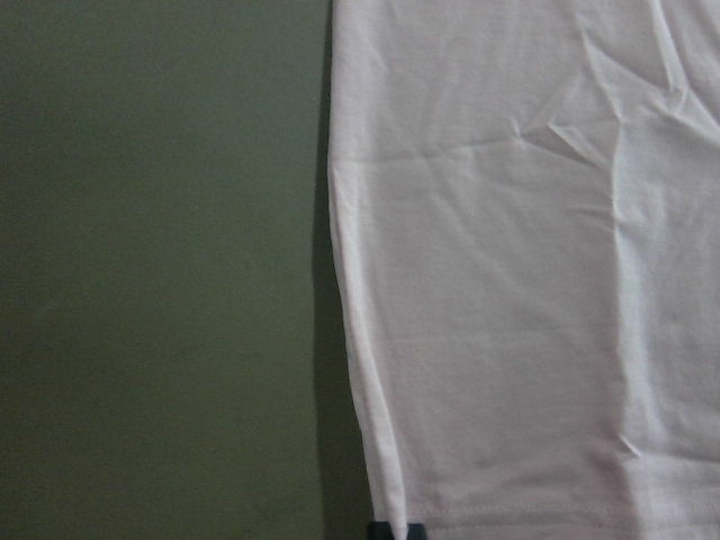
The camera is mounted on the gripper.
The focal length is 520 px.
**What distance is the point at (119, 476) from the camera at, in centimeters?**
15.8

**Please tell me the depth of the point at (111, 43) as seen from the camera. (in centimeters)**
16.9

**Report the depth value at the point at (341, 349). (in centimeters)**
17.1

**Give the depth of the point at (392, 63) relative to the camera. (in centimeters)**
18.3

